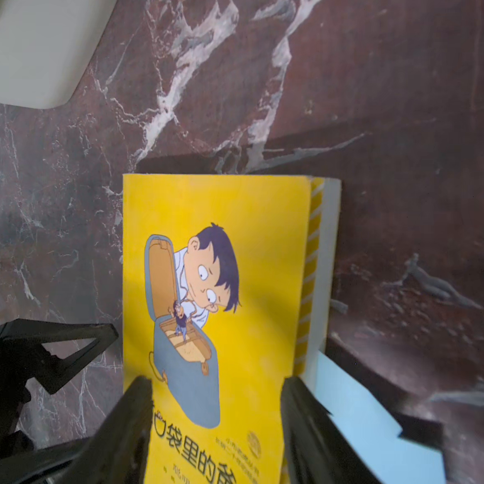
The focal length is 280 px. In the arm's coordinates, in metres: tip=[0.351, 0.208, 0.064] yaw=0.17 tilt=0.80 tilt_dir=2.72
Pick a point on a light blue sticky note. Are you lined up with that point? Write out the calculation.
Light blue sticky note: pixel (400, 460)
Where the gripper would land, going straight down: (260, 359)
Error right in the image ≈ 0.047 m
Error up in the image ≈ -0.030 m
Image right, in the arm's axes = (cos(yaw), sin(yaw)) = (cos(0.17), sin(0.17)) = (0.986, 0.169)
Image up, in the arm's axes = (-sin(yaw), cos(yaw)) = (-0.169, 0.986)
Move = error right × image right + error up × image up = 0.047 × (0.986, 0.169) + (-0.030) × (-0.169, 0.986) = (0.051, -0.022) m
Goal = tip + move = (0.351, 0.208) + (0.051, -0.022) = (0.402, 0.186) m
Distance to move = √(0.051² + (-0.022)²) = 0.056 m
Lined up (within 0.02 m)? 0.056 ≥ 0.02, so no
